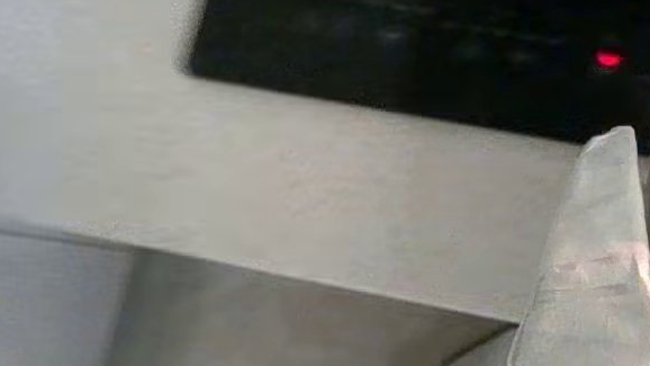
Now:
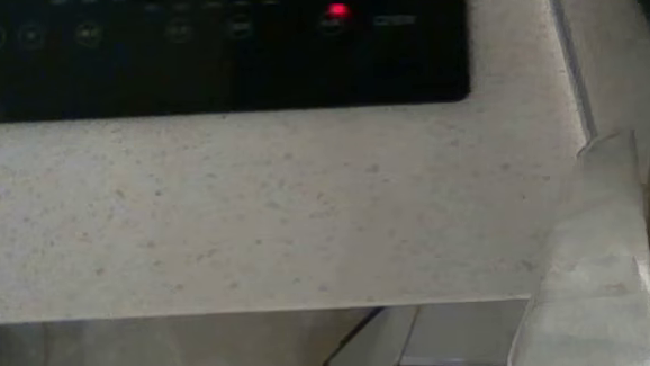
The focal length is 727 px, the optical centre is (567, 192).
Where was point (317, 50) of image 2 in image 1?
[583, 91]
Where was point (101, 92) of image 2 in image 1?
[389, 87]
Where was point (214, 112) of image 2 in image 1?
[480, 125]
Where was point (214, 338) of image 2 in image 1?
[317, 327]
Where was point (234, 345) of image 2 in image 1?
[334, 338]
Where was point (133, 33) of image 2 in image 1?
[428, 43]
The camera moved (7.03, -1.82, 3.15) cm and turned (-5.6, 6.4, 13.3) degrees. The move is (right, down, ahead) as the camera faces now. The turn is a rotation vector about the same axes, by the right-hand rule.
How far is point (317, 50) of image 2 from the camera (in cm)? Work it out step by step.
In image 1: (583, 91)
Lens distortion: small
With the camera's turn undone = (583, 91) rotated by (5.6, -6.4, -13.3) degrees = (469, 26)
Shift in x = 469 - 317 = 152 px
Pixels from centre = 469 - 567 = -98 px
Depth = (focal length * move right - pixels from centre * move ahead) / shift = (727 * 7.03 - (-98) * 3.15) / 152 = (5110.81 - (-308.7)) / 152 = 5419.51 / 152 = 35.7 cm
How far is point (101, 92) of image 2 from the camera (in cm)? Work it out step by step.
In image 1: (389, 87)
Lens distortion: small
With the camera's turn undone = (389, 87) rotated by (5.6, -6.4, -13.3) degrees = (268, 65)
Shift in x = 268 - 101 = 167 px
Pixels from centre = 268 - 567 = -299 px
Depth = (focal length * move right - pixels from centre * move ahead) / shift = (727 * 7.03 - (-299) * 3.15) / 167 = (5110.81 - (-941.85)) / 167 = 6052.66 / 167 = 36.2 cm
